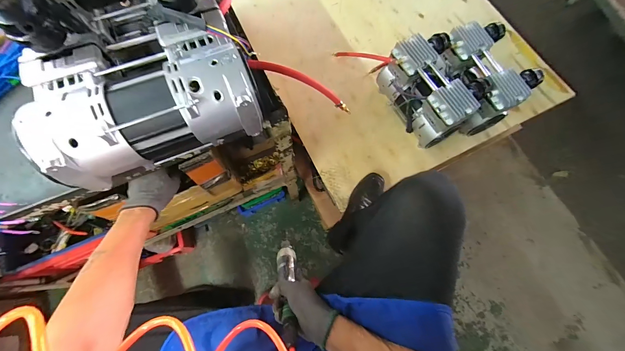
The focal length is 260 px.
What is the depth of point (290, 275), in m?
0.507
